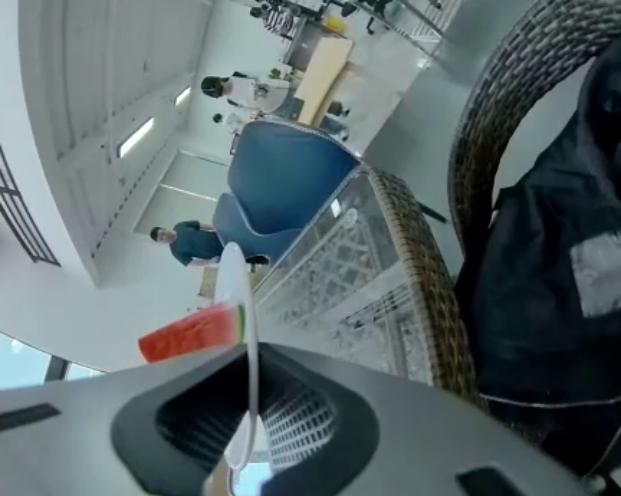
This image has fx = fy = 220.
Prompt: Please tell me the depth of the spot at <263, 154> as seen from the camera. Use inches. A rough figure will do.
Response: approximately 25 in

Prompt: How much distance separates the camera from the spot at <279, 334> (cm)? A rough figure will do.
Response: approximately 47 cm

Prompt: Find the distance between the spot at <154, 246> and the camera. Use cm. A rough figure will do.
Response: approximately 332 cm

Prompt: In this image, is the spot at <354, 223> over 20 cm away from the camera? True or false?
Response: true

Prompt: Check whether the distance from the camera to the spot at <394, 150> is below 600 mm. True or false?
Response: false

